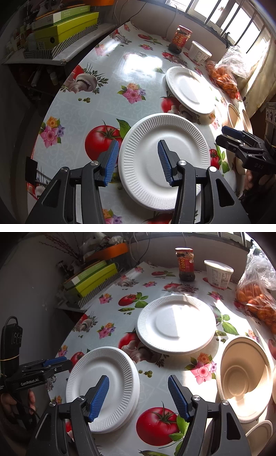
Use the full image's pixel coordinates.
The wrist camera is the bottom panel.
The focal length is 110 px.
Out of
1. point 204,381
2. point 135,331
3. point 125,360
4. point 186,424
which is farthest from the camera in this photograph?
point 135,331

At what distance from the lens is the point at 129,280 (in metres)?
0.41

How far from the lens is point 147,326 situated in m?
0.23

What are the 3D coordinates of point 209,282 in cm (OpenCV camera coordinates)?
(27.5, -25.5, 27.9)

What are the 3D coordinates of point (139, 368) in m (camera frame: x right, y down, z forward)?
(0.003, 0.037, 0.191)

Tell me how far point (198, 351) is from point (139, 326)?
0.438 ft

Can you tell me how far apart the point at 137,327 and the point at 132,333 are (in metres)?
0.02

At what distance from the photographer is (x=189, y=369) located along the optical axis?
0.16 metres

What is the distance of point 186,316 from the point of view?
0.21 metres

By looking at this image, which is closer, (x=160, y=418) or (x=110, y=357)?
(x=160, y=418)

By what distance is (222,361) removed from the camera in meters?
0.11

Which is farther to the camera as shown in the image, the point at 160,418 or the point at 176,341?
the point at 176,341

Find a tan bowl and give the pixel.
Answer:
(241, 380)

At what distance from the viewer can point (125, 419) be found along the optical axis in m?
0.14

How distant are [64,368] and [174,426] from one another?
8.19 inches

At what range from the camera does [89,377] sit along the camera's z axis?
211 millimetres

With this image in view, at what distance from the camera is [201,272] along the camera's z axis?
33.8 cm

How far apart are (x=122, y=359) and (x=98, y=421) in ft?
0.42
